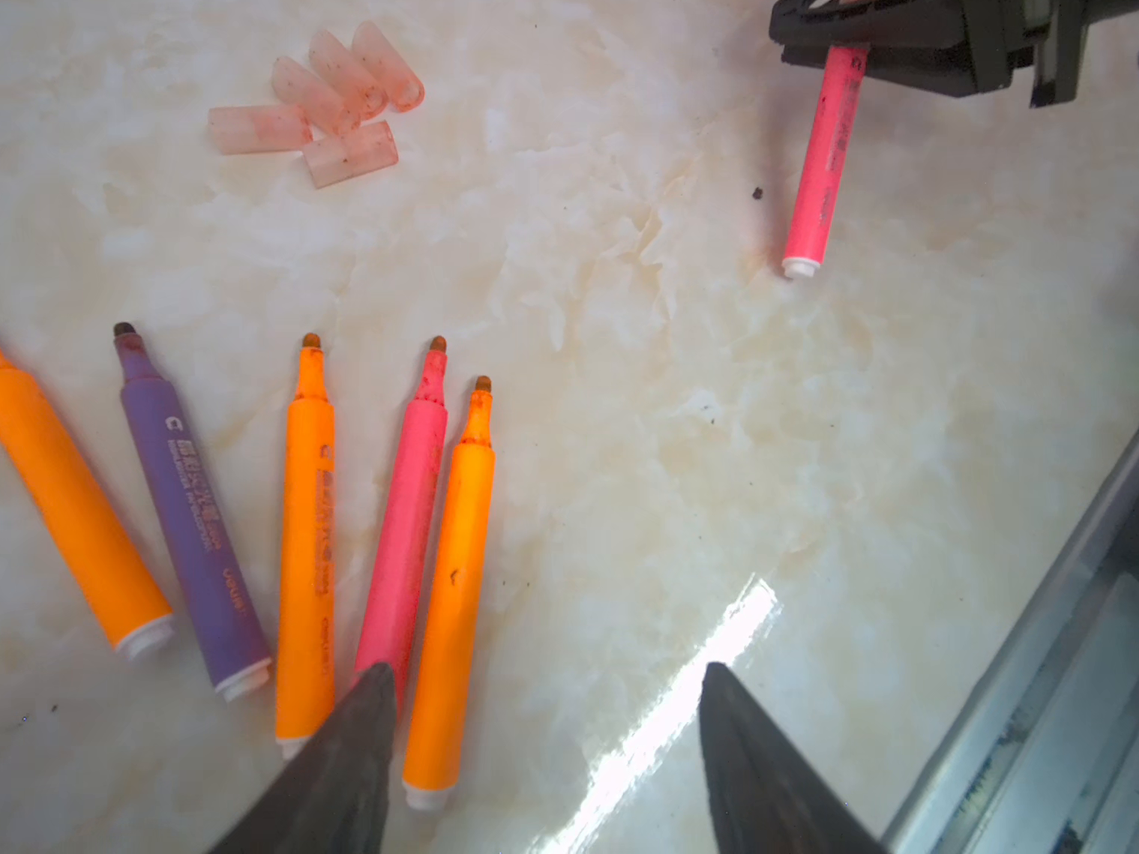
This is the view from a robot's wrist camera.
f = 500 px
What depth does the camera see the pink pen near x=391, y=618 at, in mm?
153 millimeters
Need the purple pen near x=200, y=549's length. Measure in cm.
12 centimeters
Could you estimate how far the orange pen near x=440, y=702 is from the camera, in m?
0.15 meters
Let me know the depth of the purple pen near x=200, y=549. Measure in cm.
15 centimeters
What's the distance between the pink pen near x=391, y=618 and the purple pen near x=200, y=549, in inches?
2 inches
